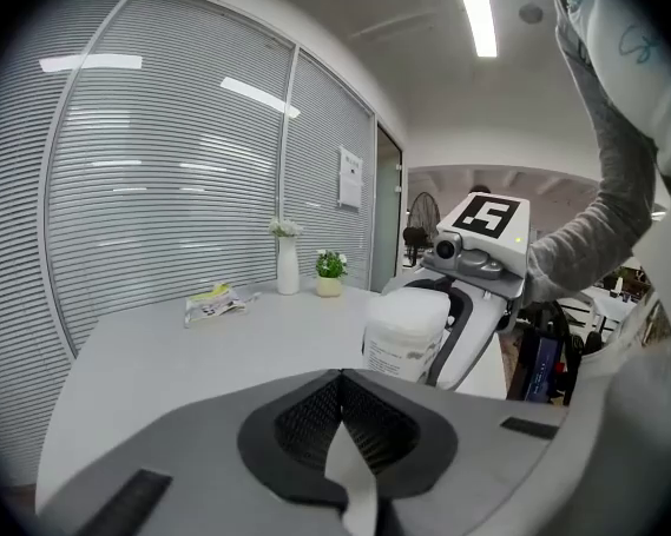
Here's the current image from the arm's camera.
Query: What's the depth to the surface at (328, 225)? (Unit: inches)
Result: 54.1 inches.
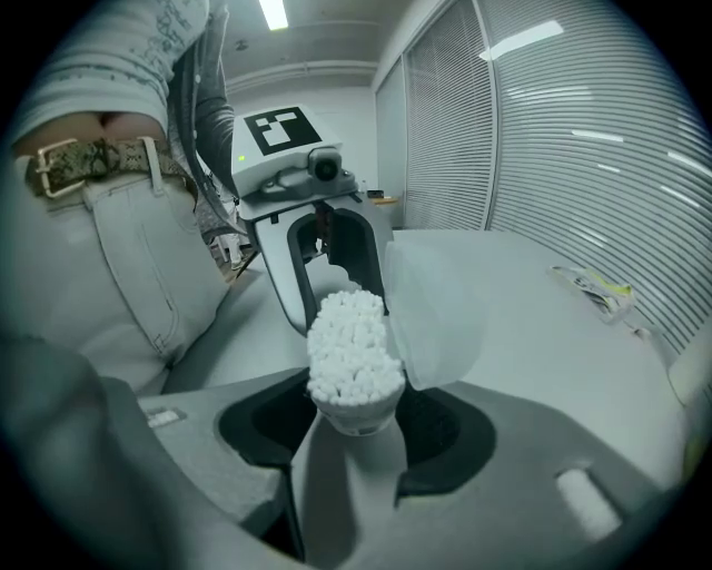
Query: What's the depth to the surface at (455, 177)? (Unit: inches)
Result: 37.2 inches.
